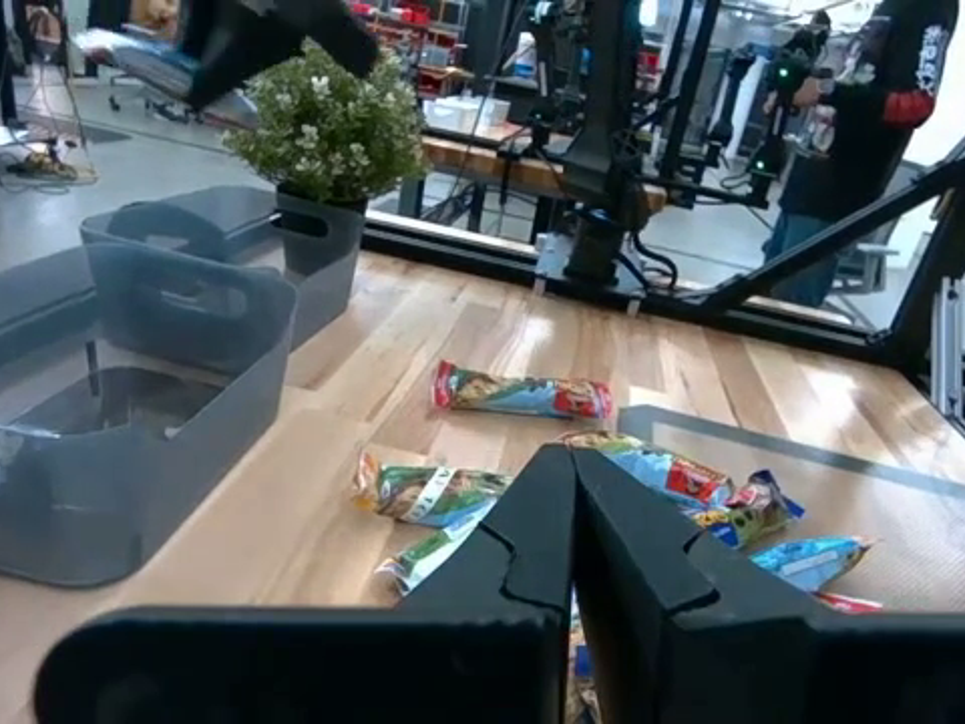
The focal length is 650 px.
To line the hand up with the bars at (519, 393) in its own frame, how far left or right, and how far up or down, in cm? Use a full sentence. To center the bars at (519, 393) on the tool axis, the gripper moves 1.2 centimeters left and 12.8 centimeters down.
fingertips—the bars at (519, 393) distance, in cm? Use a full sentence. Distance from the claw tips to the bars at (519, 393) is estimated at 37.4 centimeters.
